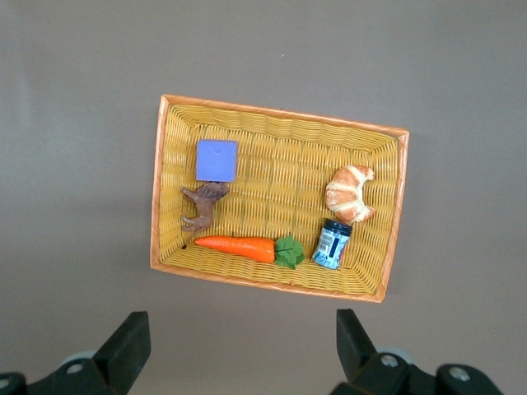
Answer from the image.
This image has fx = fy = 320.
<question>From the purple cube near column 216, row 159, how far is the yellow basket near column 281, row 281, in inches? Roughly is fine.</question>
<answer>9 inches.</answer>
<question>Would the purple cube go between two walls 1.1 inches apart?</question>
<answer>No.</answer>
